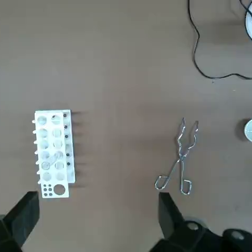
The range from the camera to the test-tube rack at (x=53, y=153) is 50.8 cm.
The test-tube rack at (x=53, y=153) is positioned to the gripper's left.
